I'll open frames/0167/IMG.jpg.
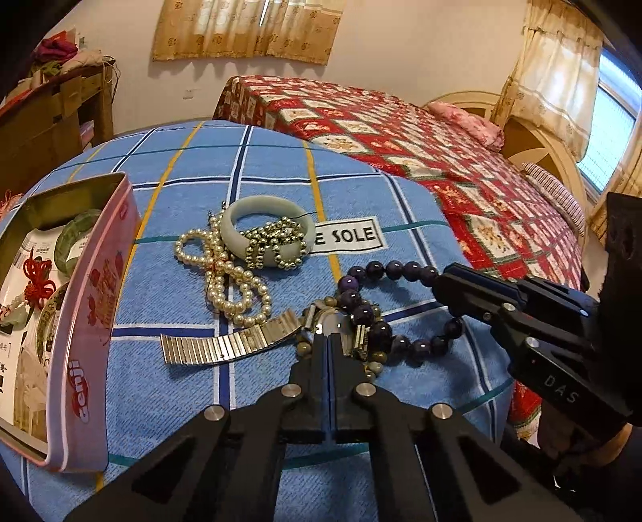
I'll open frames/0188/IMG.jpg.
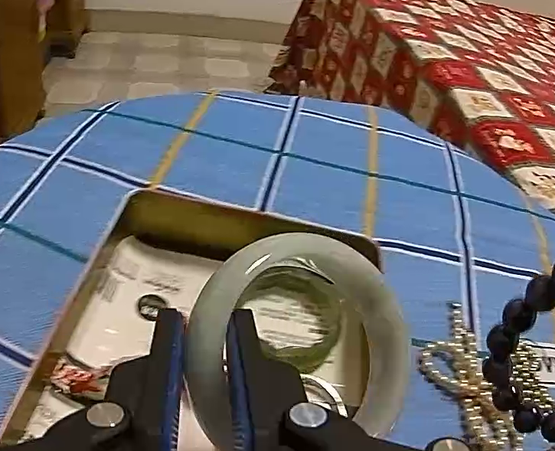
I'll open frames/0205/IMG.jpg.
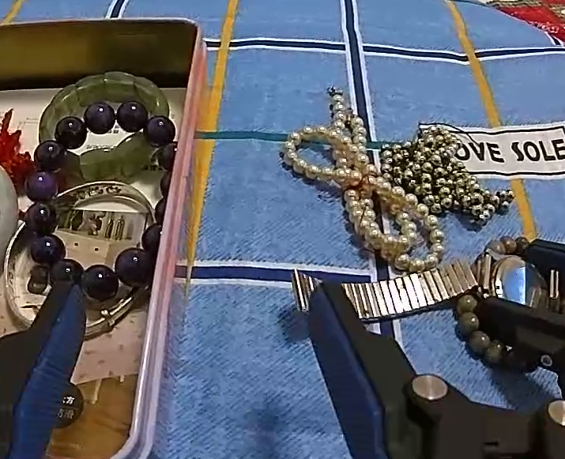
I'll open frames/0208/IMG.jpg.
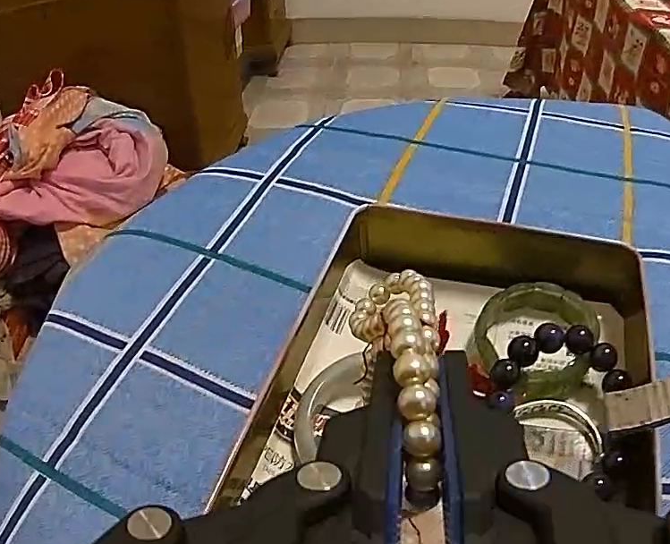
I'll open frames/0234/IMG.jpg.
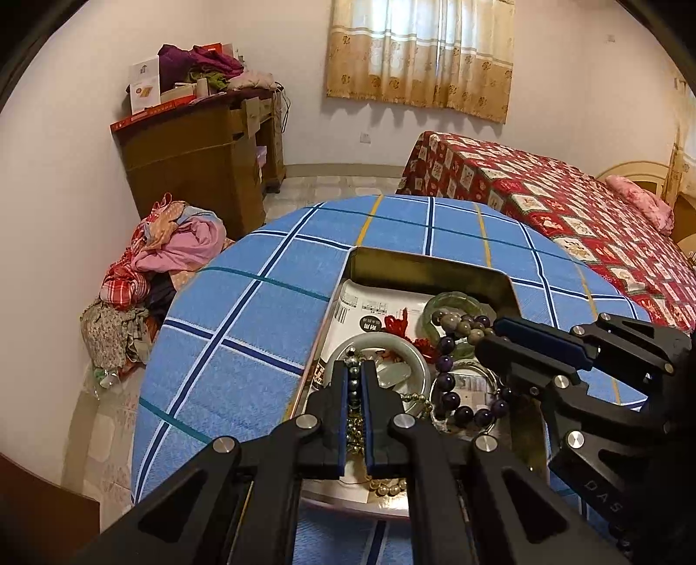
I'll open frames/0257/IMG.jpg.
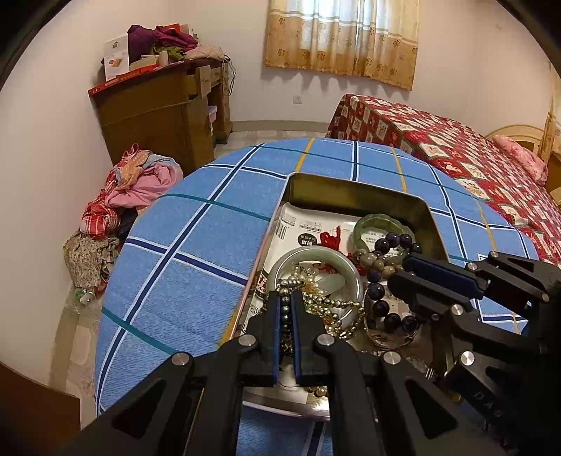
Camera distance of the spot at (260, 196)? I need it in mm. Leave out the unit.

237

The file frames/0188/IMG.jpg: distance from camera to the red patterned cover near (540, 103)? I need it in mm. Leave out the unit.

651

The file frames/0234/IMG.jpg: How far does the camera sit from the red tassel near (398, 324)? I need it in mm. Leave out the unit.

212

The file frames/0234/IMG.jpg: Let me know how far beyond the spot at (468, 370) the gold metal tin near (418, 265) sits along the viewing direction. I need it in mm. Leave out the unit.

39

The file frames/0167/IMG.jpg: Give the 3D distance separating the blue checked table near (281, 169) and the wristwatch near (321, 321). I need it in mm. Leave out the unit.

176

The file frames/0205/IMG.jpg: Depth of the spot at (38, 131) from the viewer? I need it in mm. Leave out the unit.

220

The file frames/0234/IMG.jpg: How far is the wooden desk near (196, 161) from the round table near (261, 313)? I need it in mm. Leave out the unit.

1005

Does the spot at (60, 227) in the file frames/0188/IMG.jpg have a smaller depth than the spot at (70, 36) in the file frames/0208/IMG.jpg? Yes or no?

Yes.

